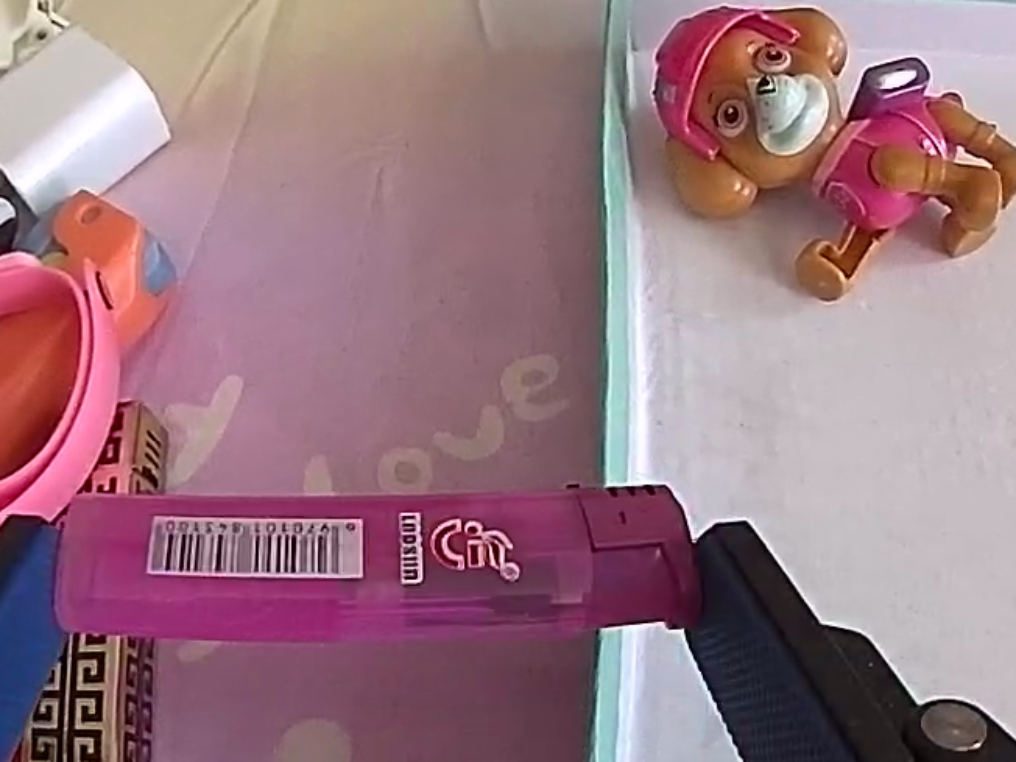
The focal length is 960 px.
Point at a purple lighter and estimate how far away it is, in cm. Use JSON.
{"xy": [156, 566], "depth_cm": 11.0}
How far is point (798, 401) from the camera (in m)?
0.17
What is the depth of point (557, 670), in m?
0.15
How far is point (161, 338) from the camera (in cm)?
21.1
